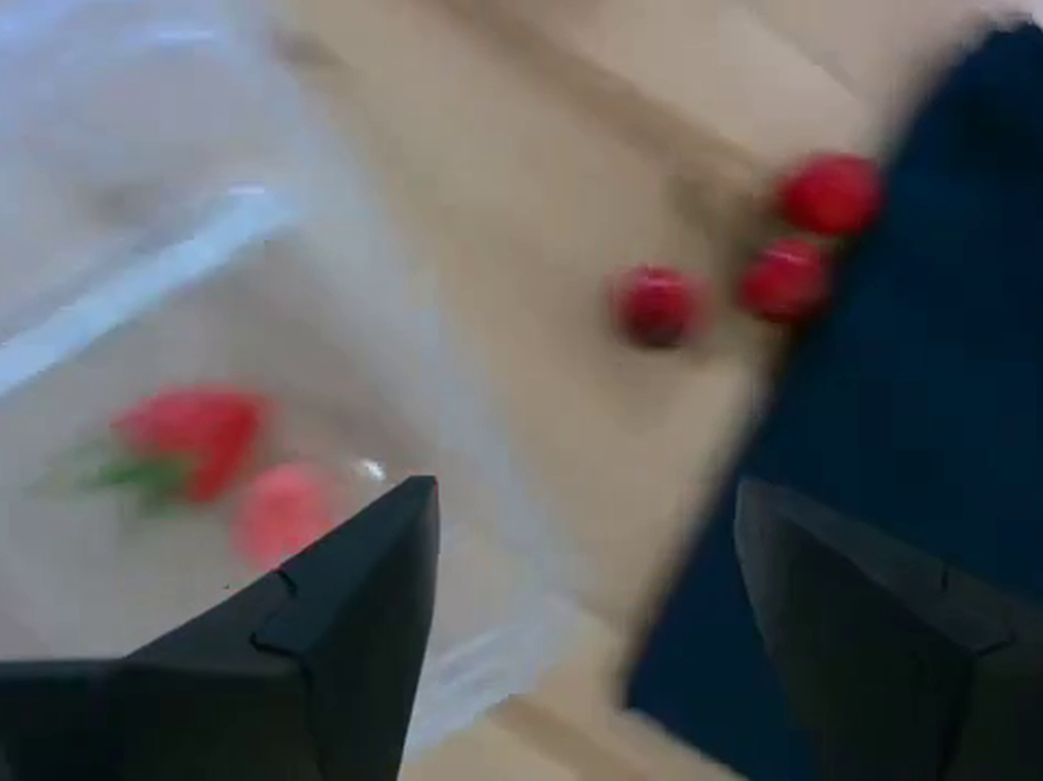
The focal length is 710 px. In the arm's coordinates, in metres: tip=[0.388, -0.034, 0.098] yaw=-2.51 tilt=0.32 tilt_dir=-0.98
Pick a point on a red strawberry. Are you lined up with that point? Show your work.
Red strawberry: pixel (190, 433)
Where the gripper would land: (571, 430)
Error right in the image ~ -0.110 m
Error up in the image ~ 0.000 m
Image right, in the arm's axes = (cos(yaw), sin(yaw)) = (cos(-2.51), sin(-2.51)) = (-0.807, -0.590)
Image up, in the arm's axes = (-sin(yaw), cos(yaw)) = (0.590, -0.807)
Move = error right * image right + error up * image up = -0.110 * (-0.807, -0.590) + 0.000 * (0.590, -0.807) = (0.089, 0.065) m
Goal = tip + move = (0.388, -0.034) + (0.089, 0.065) = (0.477, 0.031) m
Length of the move = sqrt(0.089**2 + 0.065**2) = 0.110 m
Lined up (within 0.02 m)? 0.110 >= 0.02, so no
